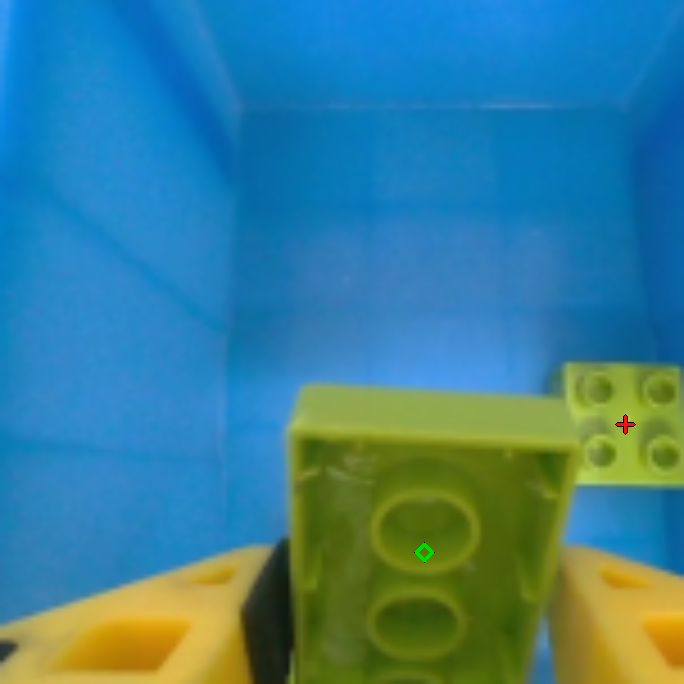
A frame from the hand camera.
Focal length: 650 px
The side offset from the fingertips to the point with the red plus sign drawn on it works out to 5 centimeters to the right.
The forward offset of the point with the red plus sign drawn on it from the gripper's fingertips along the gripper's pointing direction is 7 centimeters.
